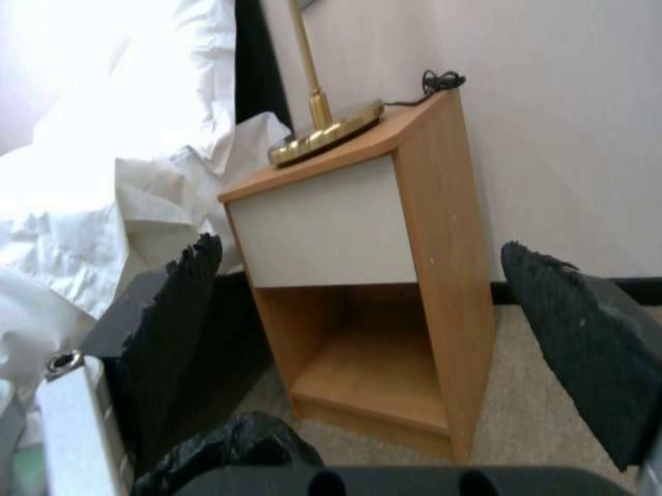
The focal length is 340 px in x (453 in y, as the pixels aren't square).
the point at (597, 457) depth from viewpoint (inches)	20
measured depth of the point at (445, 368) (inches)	21
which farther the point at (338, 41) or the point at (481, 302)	point at (338, 41)
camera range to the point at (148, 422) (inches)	3
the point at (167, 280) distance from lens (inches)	4
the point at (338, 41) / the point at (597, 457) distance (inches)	33
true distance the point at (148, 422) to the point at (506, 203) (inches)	33
